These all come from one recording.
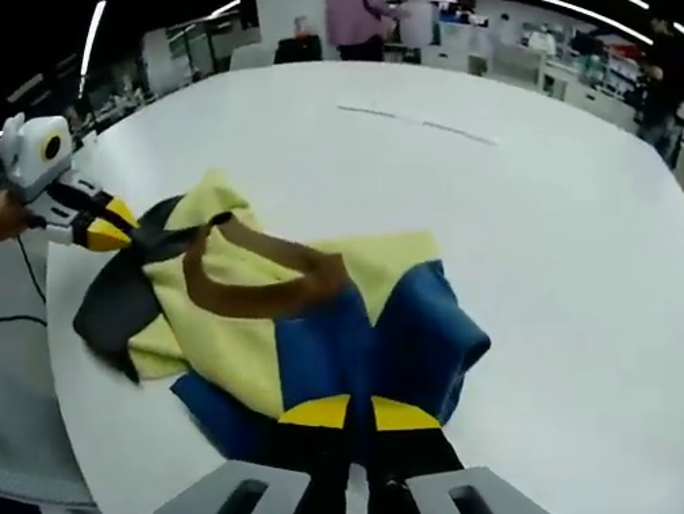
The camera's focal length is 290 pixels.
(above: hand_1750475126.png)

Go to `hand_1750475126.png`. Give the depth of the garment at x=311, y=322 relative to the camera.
around 131 mm

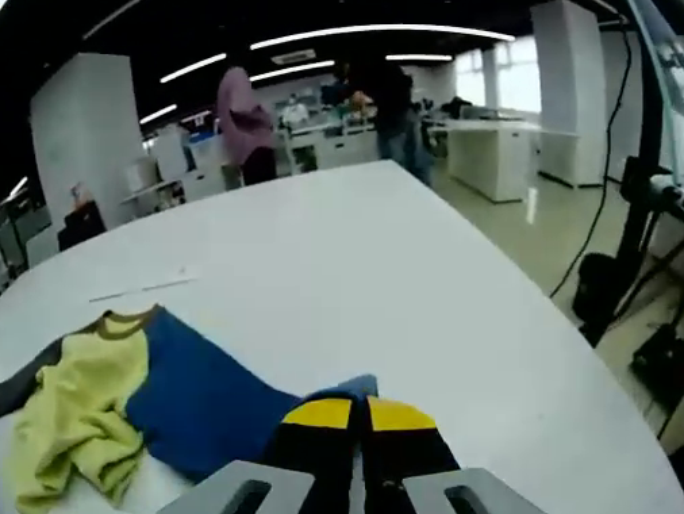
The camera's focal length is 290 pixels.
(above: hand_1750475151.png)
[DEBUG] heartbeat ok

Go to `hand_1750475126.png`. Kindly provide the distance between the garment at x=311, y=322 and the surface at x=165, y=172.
around 393 mm

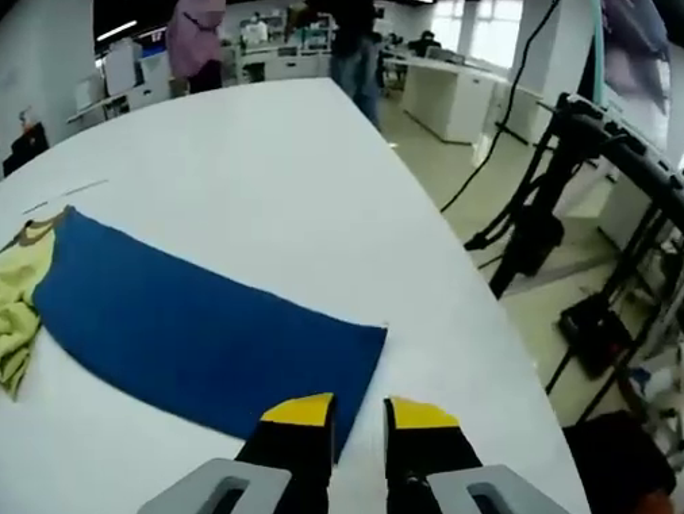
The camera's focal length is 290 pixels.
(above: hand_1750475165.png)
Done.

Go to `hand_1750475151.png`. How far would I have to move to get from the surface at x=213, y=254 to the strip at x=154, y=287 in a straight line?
around 123 mm

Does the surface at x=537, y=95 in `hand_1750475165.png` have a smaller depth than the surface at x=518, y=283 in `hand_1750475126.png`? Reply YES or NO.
NO

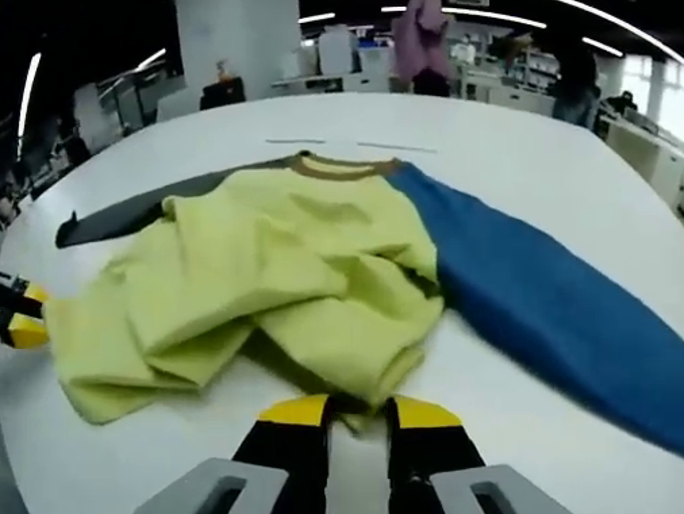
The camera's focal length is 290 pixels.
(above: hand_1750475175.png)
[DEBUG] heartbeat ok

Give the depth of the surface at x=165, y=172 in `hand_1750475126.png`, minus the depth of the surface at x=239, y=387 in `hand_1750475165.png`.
236 mm

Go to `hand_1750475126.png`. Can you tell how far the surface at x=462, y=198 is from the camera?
around 246 mm

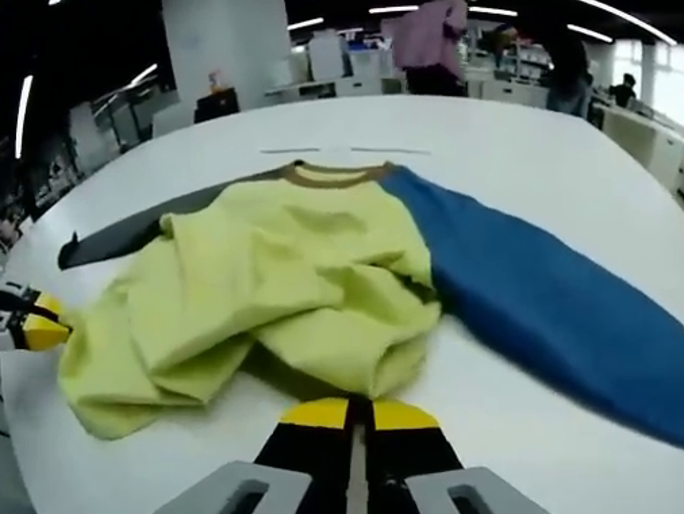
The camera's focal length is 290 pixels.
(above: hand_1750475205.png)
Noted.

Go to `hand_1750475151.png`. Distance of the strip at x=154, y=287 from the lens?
around 413 mm

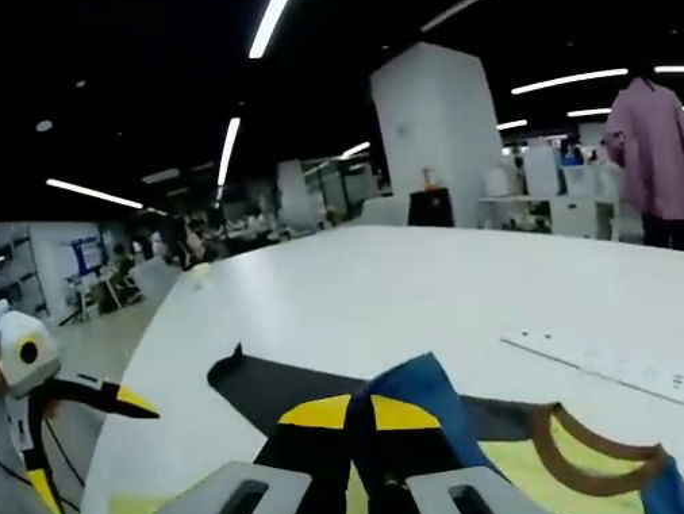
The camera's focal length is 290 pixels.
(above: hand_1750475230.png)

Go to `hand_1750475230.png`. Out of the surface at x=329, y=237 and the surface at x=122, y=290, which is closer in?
the surface at x=329, y=237

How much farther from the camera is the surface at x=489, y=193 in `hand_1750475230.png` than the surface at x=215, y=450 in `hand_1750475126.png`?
2185 mm

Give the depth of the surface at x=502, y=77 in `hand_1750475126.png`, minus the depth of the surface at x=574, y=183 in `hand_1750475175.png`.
1303 mm

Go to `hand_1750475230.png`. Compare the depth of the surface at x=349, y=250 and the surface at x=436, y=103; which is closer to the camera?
the surface at x=349, y=250

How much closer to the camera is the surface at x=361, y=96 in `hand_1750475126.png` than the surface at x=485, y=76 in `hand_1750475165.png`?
1536 mm

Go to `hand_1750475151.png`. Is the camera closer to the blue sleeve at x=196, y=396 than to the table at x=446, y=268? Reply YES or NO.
YES

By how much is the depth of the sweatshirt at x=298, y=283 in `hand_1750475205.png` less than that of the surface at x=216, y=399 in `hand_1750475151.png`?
59 mm

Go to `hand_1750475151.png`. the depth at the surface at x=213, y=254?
around 482 mm

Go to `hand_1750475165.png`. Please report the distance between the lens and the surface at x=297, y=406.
around 90 mm

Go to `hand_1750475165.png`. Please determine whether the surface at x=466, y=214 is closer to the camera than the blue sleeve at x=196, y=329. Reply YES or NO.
NO

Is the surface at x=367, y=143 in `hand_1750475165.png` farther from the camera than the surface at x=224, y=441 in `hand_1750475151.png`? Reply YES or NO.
YES

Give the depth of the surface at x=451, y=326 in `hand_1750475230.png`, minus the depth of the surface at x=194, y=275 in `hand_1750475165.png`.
205 mm

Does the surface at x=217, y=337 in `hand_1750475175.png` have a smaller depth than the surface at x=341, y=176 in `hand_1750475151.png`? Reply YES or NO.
YES

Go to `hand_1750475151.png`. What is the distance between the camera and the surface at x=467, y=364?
around 203 mm

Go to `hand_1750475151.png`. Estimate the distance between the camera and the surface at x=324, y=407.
around 92 mm

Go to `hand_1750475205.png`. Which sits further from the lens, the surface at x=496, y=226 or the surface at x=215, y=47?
the surface at x=215, y=47

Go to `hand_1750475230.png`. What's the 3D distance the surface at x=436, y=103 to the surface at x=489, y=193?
around 1033 mm

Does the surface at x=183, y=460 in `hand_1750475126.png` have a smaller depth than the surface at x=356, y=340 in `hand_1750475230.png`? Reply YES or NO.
YES

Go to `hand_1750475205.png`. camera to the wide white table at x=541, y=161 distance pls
around 311 mm

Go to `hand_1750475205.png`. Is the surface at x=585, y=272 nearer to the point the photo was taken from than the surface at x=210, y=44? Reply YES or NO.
YES

